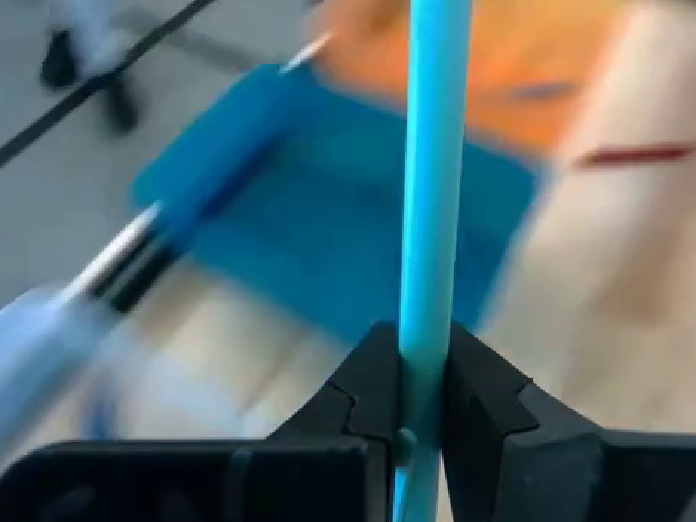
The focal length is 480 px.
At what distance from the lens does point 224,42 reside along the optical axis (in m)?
1.884

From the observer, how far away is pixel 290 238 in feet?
1.010

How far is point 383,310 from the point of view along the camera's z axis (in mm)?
278

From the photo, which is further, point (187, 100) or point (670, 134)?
point (187, 100)

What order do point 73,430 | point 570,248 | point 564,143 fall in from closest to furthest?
point 73,430, point 570,248, point 564,143

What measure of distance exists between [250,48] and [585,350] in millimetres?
1881

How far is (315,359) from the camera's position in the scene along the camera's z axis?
0.265 meters

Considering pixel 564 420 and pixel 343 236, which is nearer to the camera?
pixel 564 420

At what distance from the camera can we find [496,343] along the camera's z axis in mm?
266

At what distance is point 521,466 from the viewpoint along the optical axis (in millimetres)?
51

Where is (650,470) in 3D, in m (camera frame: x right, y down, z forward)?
(0.023, 0.016, 0.034)

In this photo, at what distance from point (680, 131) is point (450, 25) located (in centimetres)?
36.4

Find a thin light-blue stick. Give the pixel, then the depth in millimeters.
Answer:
(431, 157), 79 millimeters

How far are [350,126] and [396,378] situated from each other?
250mm

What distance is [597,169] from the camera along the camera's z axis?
0.330 m

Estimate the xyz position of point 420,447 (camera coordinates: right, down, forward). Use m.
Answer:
(0.013, 0.033, 0.085)

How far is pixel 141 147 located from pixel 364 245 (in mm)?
1496

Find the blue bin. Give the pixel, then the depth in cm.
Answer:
[343, 215], 31.5 cm

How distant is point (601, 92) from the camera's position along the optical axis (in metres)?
0.371
